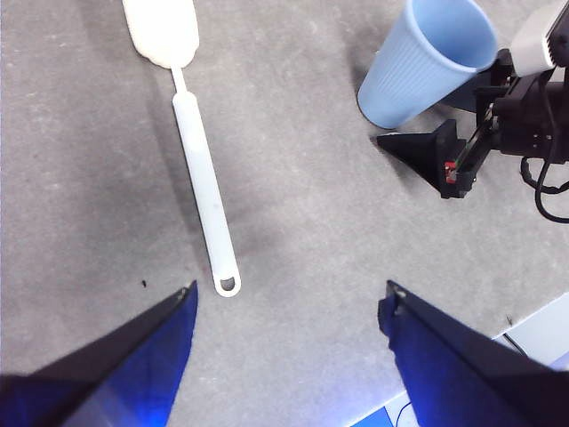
What is the current distance between the fingertips and the brush at x=199, y=170? Roughly is fine. Reply in plain English. -> The gap between the jaw tips and the brush at x=199, y=170 is about 215 millimetres.
